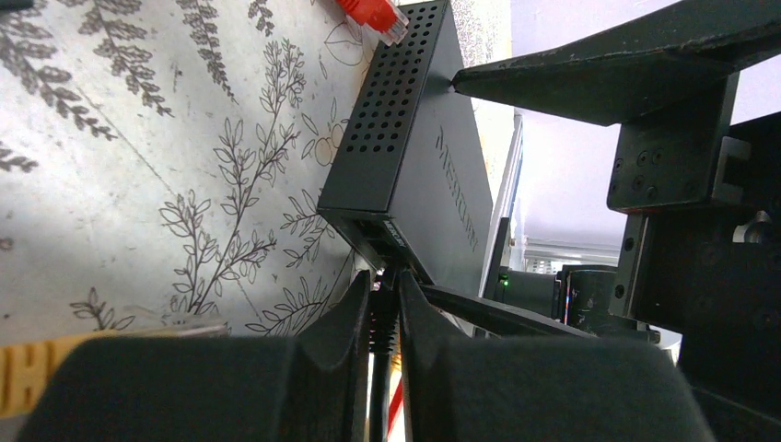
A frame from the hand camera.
For the fingertips to be even with the red plug, the arm must advance 6 cm.
The distance separating the black perforated box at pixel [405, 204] from the fingertips is 3 cm.
